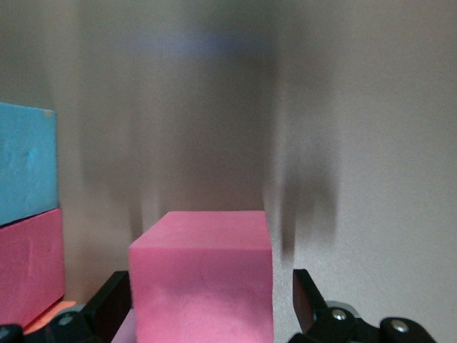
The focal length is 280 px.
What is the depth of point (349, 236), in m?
0.166
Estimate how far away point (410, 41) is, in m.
0.151
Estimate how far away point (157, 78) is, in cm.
16.4
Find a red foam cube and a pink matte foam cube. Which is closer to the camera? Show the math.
Red foam cube: at (29, 264), depth ≈ 15.3 cm
Pink matte foam cube: at (203, 276), depth ≈ 10.9 cm
Depths: 10.9 < 15.3
Closer to the camera: pink matte foam cube
